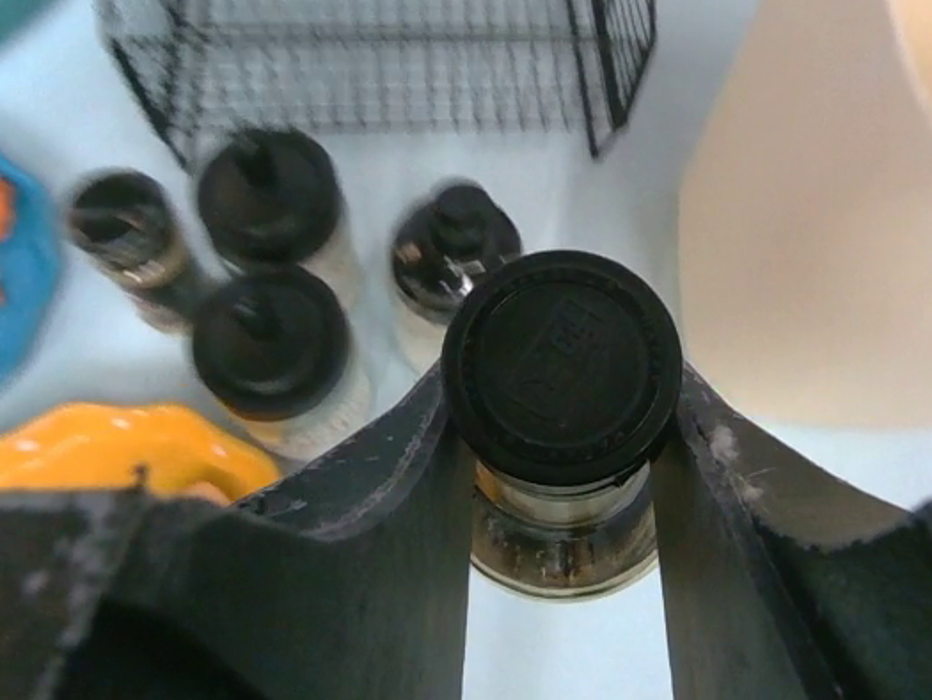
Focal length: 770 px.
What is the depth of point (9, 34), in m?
0.446
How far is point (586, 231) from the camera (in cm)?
46.8
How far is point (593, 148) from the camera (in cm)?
48.9
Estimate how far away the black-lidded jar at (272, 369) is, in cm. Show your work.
Physical size ≈ 5.7 cm
Edges: (223, 403), (347, 320)
Size in pixels = √((347 - 223)² + (403 - 320)²) = 149 px
Distance from the camera = focal length × physical size / size in pixels = 770 × 5.7 / 149 = 29.5 cm
